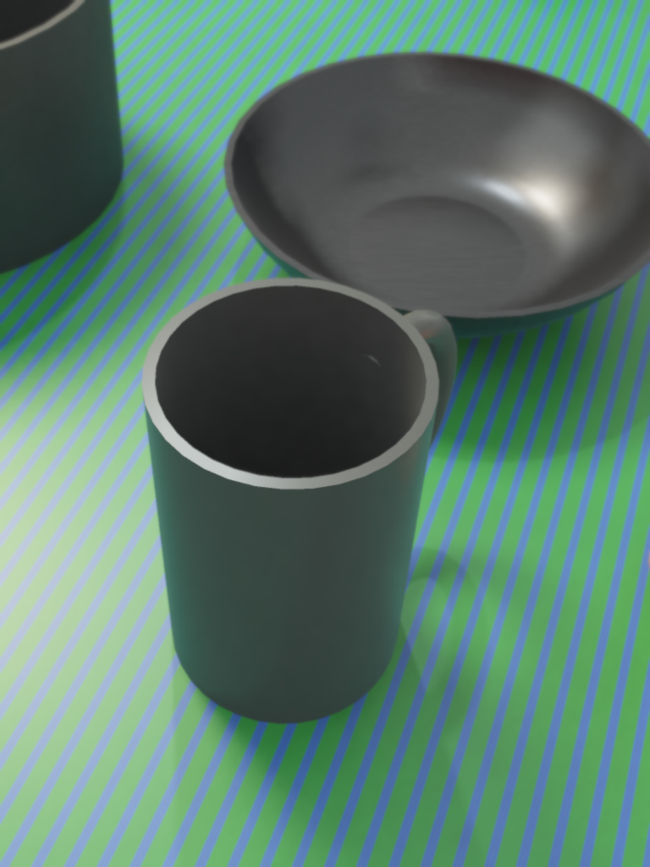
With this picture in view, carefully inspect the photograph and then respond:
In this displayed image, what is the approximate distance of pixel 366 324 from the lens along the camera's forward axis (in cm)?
28.3

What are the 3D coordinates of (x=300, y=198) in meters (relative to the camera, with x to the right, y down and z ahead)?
(-0.010, -0.100, 0.465)

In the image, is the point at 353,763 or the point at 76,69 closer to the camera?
the point at 353,763

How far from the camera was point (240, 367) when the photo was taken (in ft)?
0.98

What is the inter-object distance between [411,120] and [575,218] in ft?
0.29

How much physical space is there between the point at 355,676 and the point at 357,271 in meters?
0.19

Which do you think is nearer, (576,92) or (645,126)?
(576,92)

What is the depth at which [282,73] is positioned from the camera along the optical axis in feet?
1.83

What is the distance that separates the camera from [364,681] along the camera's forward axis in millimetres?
317

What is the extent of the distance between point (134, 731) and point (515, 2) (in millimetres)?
479

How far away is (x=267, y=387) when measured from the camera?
0.31 meters

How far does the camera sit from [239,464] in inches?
12.94

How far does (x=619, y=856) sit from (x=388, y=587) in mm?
98

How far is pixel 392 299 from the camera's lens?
1.435 ft

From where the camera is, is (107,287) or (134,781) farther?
(107,287)

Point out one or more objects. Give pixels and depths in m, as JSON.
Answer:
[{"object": "mug", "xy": [291, 549], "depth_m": 0.253}]

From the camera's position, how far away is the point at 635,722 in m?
0.32

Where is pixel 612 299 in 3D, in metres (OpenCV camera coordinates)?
(0.119, -0.055, 0.450)
